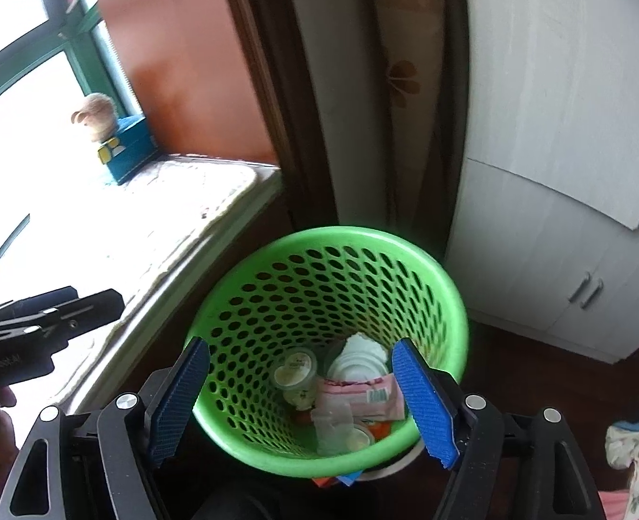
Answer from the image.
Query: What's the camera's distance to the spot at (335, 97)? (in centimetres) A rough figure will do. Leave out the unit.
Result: 40
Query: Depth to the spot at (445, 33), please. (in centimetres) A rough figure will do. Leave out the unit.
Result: 37
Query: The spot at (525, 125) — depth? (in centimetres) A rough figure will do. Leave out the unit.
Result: 33
